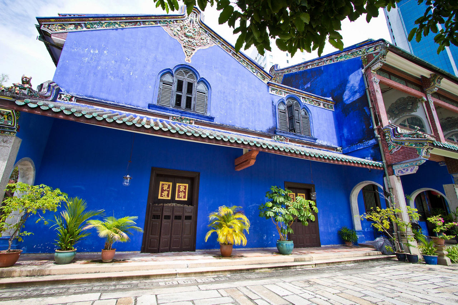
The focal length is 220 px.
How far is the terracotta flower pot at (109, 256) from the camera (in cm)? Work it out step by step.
Endpoints: (101, 254), (114, 254)
Physical size ~ 28.4 cm
Size in pixels = 114 - 101 = 13 px
Depth = focal length * physical size / size in pixels = 220 * 28.4 / 13 = 480.6 cm
